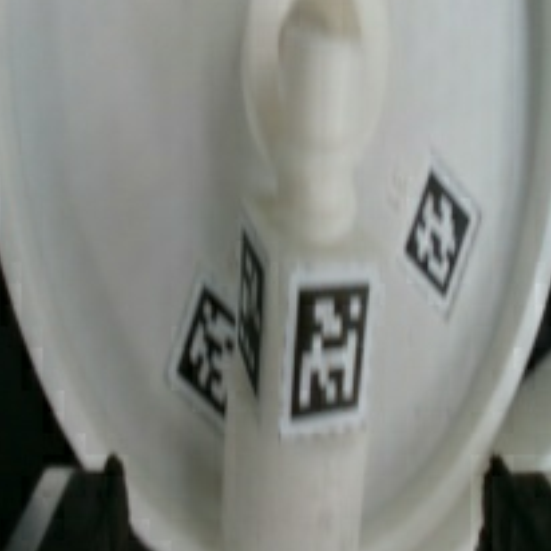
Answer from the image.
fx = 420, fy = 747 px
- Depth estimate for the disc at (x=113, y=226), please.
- 0.14 m
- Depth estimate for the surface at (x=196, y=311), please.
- 0.15 m
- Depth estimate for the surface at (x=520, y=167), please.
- 0.16 m
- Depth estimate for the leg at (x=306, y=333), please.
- 0.10 m
